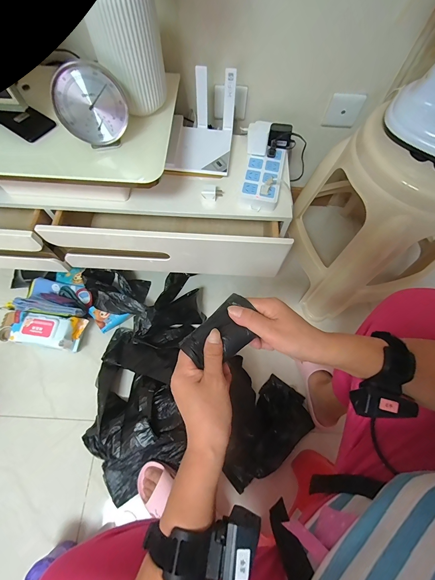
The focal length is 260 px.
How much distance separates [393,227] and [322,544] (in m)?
0.532

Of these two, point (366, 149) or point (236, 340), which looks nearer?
point (236, 340)

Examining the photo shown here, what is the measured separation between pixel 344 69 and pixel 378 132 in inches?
10.20

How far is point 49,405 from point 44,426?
53 millimetres

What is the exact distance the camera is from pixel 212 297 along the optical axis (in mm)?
894

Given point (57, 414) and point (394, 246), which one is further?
point (57, 414)

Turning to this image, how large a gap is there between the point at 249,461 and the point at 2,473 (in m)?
0.629

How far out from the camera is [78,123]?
1.590 ft

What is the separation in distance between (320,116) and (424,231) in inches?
17.94

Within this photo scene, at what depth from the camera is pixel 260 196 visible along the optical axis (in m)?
0.617

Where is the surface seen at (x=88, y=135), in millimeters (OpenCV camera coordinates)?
(-246, -294, 501)

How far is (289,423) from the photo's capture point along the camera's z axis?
27.35 inches

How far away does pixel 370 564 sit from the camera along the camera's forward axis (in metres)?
0.232

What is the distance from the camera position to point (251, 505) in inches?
25.31

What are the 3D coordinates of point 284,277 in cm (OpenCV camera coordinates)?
(22.7, -4.1, 89.0)

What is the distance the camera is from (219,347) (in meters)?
0.297

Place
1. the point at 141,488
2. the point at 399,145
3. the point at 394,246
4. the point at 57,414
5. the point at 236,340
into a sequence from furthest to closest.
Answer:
1. the point at 57,414
2. the point at 141,488
3. the point at 394,246
4. the point at 399,145
5. the point at 236,340

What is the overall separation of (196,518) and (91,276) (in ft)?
2.370

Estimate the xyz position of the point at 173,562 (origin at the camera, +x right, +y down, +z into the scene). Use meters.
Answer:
(-0.036, 0.227, 0.219)

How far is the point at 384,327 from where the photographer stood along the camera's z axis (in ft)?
1.445

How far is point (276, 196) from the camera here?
612 millimetres

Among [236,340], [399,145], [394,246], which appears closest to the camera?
[236,340]

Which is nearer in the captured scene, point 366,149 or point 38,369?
point 366,149
